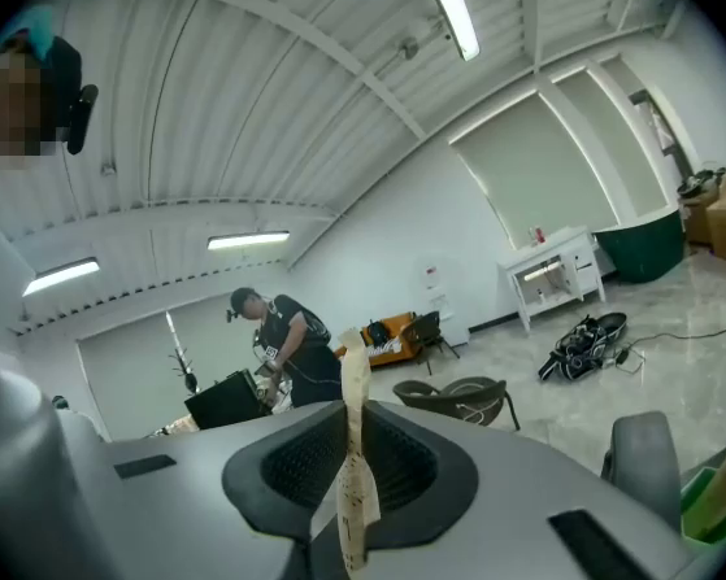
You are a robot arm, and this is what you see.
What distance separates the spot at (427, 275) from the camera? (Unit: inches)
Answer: 101.9 inches
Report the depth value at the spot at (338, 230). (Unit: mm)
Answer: 3553 millimeters
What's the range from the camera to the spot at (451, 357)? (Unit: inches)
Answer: 88.0 inches
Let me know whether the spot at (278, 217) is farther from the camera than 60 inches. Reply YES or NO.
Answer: YES
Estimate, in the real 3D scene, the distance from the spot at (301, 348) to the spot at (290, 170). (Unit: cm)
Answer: 208.8 centimeters
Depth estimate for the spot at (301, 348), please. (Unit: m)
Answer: 1.176 meters
